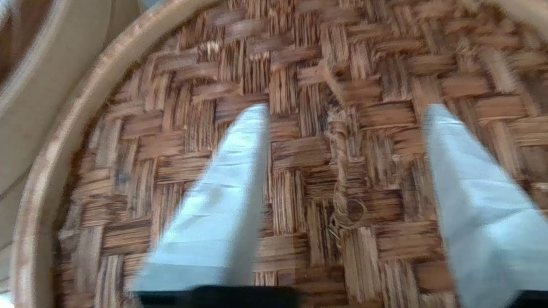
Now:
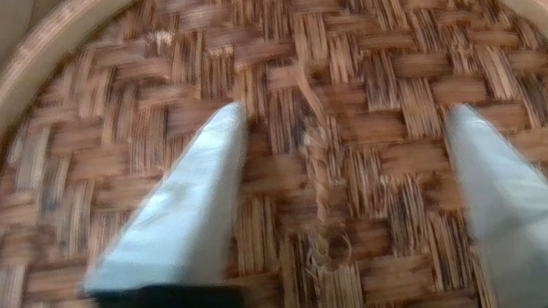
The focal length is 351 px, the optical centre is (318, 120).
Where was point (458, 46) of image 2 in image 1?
[463, 48]
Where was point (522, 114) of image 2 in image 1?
[521, 105]
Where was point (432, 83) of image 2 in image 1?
[439, 79]
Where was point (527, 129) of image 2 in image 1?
[526, 117]
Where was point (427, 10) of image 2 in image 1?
[436, 18]
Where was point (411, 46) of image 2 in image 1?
[421, 49]
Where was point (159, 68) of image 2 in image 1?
[209, 70]
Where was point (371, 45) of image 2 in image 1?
[386, 49]
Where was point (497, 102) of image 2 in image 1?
[498, 95]
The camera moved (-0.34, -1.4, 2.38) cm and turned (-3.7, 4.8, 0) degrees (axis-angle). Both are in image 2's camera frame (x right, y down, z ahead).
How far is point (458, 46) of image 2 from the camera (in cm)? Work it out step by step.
Match in image 1: (463, 48)
Lens distortion: small
Corrected for the turn = (463, 48) rotated by (3.7, -4.8, 0) degrees = (432, 27)
Parallax in x = 432 - 458 = -26 px
Pixels from centre = 432 - 318 = 114 px
Depth = (focal length × move right - pixels from centre × move ahead) / parallax = (351 × (-0.34) - 114 × 2.38) / (-26) = (-119.34 - 271.32) / (-26) = -390.66 / (-26) = 15.0 cm
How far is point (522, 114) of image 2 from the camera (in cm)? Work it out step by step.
Match in image 1: (521, 105)
Lens distortion: small
Corrected for the turn = (521, 105) rotated by (3.7, -4.8, 0) degrees = (484, 83)
Parallax in x = 484 - 522 = -38 px
Pixels from centre = 484 - 318 = 166 px
Depth = (focal length × move right - pixels from centre × move ahead) / parallax = (351 × (-0.34) - 166 × 2.38) / (-38) = (-119.34 - 395.08) / (-38) = -514.42 / (-38) = 13.5 cm
